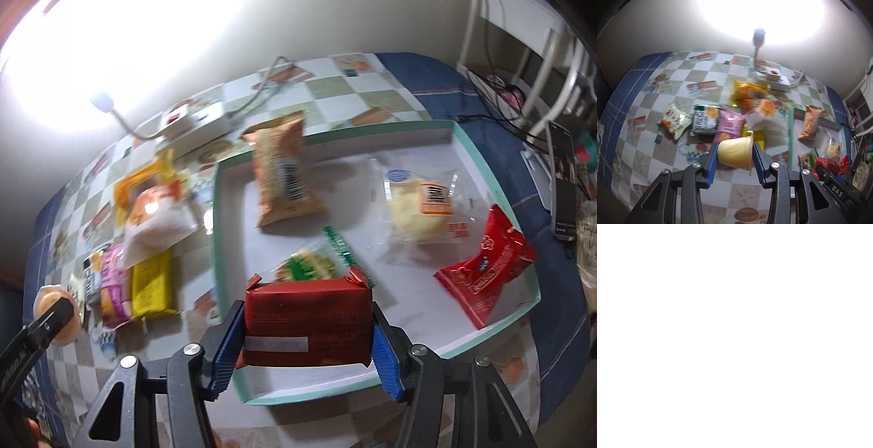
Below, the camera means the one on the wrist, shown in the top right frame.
[request] How far is the spot at pixel [686, 145] from where the picture was taken (centimeters)?
[reply] approximately 21.3 centimetres
[request] How far is the bench @ [664, 151] from where the picture was taken (centimeters)?
[reply] approximately 19.7 centimetres
[request] How far is the table @ [648, 138] from where the picture was taken (centimeters)?
[reply] approximately 20.3 centimetres
[request] How far is the jelly cup @ [735, 154] from where the picture was taken (centimeters)?
[reply] approximately 9.8 centimetres
[request] How far is the spot at pixel [706, 51] from where the picture was taken (centimeters)?
[reply] approximately 38.3 centimetres
[request] How far is the spot at pixel [794, 182] from where the picture was taken (centimeters)?
[reply] approximately 6.1 centimetres
[request] What depth does the camera see the spot at pixel [663, 101] at (centimeters)?
[reply] approximately 25.5 centimetres
[request] How much distance separates the camera from the spot at pixel [758, 201] (centimeters)?
[reply] approximately 17.2 centimetres
